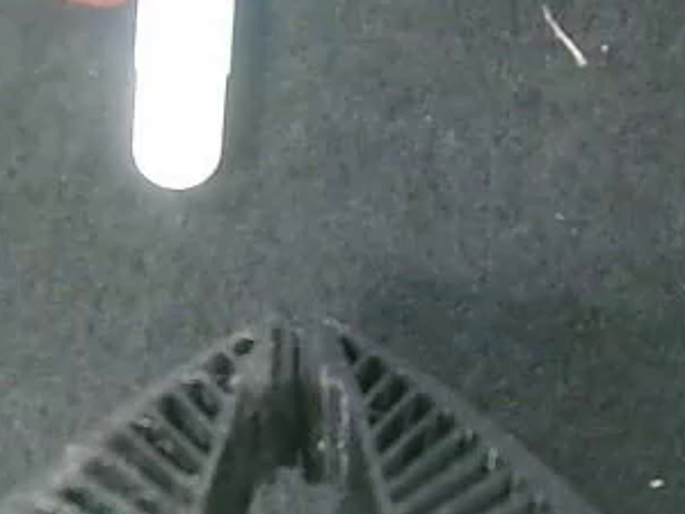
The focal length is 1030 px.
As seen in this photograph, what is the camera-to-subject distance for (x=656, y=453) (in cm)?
13.9

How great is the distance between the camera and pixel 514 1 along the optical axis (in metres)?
0.142

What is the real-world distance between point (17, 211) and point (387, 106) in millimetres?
54

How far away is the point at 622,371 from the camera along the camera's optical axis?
0.140 m

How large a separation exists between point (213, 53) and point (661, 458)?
0.267ft

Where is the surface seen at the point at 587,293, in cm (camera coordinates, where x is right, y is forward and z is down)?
(3.3, 14.0, 0.5)

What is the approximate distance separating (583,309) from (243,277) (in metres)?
0.047

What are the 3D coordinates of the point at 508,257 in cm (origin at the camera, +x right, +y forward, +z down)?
(2.3, 14.1, 0.0)

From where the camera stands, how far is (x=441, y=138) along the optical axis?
5.61 inches

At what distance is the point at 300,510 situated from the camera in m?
0.145

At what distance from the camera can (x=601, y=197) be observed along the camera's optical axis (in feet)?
0.461

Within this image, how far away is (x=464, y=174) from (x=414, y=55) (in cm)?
1.8

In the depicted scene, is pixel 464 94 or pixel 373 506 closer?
pixel 373 506

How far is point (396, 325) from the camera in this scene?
14.3cm

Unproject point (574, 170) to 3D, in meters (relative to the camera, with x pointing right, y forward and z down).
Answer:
(0.032, 0.141, -0.012)

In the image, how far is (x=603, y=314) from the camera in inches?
5.52

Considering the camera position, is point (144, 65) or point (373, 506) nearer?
point (373, 506)

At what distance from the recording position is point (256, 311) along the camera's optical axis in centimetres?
14.4

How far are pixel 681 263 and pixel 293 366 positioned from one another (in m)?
0.054
